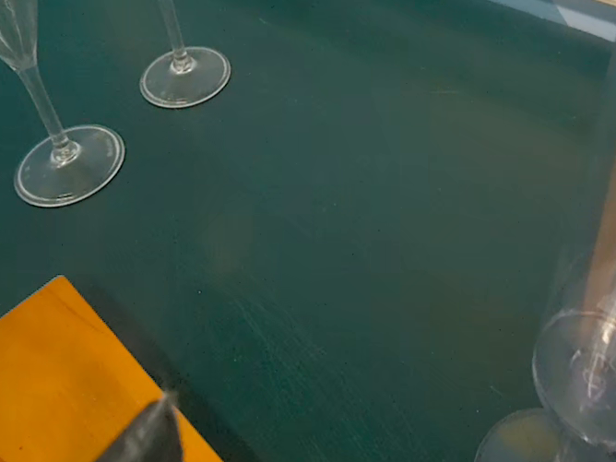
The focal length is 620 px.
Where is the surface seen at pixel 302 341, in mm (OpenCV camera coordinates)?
(0, 51, 360)

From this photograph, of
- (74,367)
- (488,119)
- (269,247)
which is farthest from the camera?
(488,119)

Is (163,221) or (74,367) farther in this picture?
(163,221)

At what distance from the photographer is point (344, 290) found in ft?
1.226

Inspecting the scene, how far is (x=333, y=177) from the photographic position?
426mm

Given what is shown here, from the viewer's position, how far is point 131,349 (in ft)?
1.226

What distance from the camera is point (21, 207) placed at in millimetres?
445

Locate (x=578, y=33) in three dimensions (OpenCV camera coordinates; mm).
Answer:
(231, -155, 483)

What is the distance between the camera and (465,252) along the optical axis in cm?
37.7

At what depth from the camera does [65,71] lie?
52.7 centimetres

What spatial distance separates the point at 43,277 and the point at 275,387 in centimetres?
15.9

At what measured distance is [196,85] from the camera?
49.6cm

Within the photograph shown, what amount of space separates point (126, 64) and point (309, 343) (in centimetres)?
29.0

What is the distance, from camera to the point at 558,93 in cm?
44.5

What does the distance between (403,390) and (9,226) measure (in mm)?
267

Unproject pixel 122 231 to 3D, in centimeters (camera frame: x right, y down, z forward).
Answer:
(-11.2, -0.5, 42.1)

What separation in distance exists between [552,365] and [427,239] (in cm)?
19.5

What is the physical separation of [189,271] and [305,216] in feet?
0.244

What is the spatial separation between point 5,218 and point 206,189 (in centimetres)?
12.5

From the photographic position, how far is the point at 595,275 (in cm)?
16.0

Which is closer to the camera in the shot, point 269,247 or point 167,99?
point 269,247

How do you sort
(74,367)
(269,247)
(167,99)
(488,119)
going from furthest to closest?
(167,99) → (488,119) → (269,247) → (74,367)
